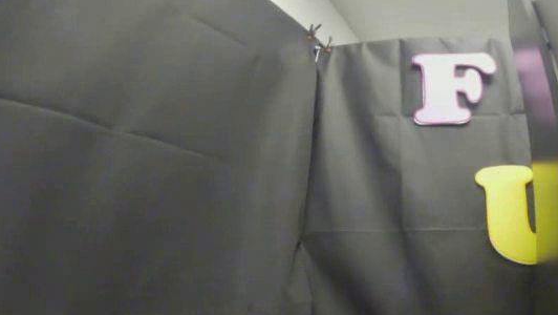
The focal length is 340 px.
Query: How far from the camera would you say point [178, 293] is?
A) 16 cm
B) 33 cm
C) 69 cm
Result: C
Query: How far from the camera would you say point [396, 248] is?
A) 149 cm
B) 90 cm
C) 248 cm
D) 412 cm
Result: B
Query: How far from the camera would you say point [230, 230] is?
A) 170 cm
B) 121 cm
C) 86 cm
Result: C
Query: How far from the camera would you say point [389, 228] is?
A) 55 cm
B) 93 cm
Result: B
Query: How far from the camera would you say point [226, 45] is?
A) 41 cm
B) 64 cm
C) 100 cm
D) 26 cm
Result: C
